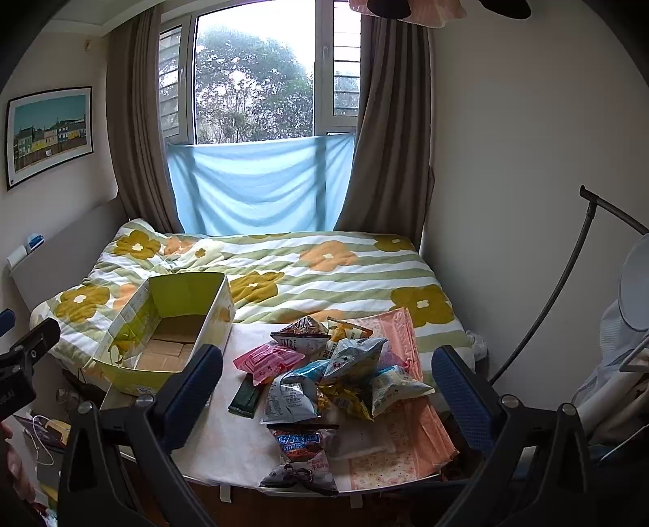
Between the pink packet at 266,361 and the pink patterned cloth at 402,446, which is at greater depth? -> pink packet
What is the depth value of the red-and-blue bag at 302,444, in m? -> 0.285
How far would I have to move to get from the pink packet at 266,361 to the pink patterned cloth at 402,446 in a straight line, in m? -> 0.285
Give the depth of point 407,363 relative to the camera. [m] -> 0.456
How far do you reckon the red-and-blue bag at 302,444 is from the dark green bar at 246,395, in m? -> 0.177
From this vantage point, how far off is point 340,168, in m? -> 1.537
